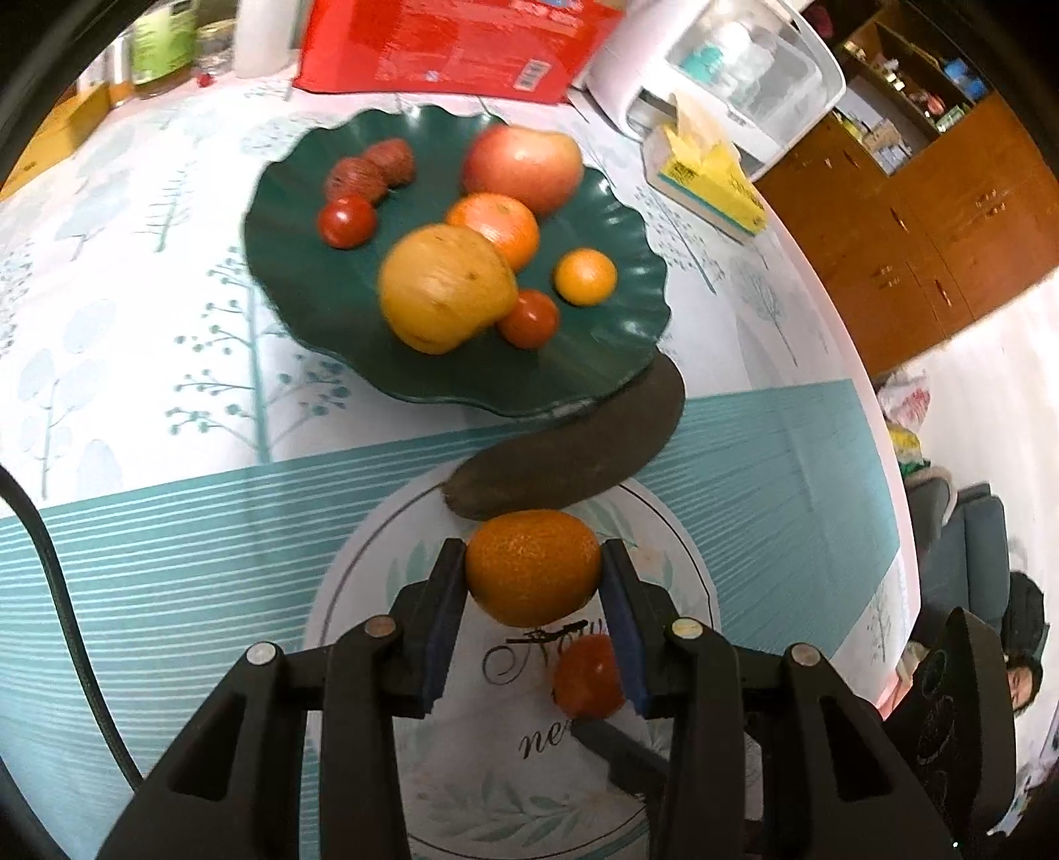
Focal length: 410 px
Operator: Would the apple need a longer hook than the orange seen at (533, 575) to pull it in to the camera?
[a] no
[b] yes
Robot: [b]
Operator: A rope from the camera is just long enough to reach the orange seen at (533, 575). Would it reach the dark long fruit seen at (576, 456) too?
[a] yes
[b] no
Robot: [b]
